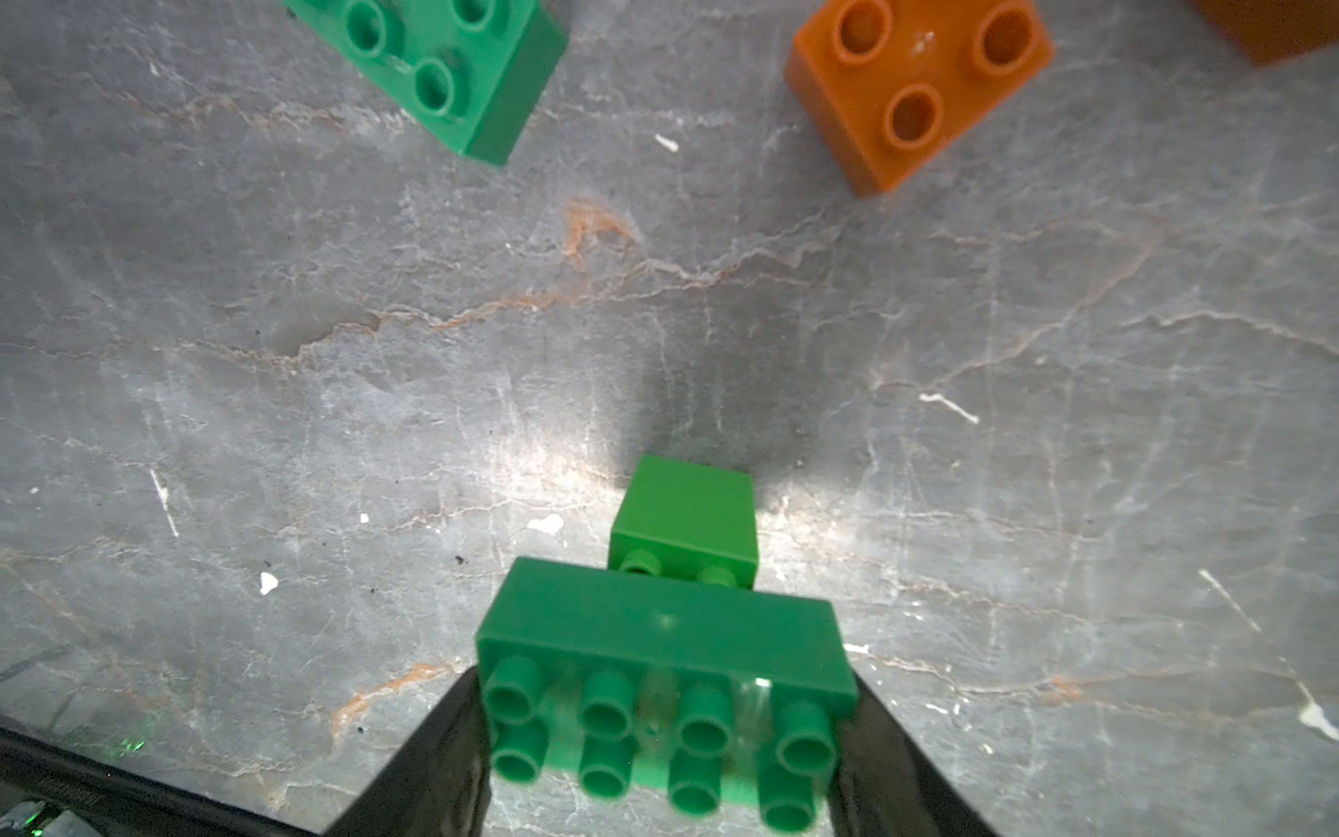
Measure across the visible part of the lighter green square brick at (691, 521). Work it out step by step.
Actual size ≈ 3.1 cm
Opposite edges: (618, 510), (756, 531)
Apparent size = √((756 - 618)² + (531 - 510)²) = 140 px
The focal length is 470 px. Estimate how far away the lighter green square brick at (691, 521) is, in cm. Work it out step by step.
Depth = focal length · actual size / apparent size = 470 · 3.1 / 140 = 10.4 cm
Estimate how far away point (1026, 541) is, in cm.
12.5
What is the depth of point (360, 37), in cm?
9.2
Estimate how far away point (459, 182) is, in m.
0.12
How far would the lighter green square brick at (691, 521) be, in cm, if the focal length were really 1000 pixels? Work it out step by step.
Depth = focal length · actual size / apparent size = 1000 · 3.1 / 140 = 22.1 cm
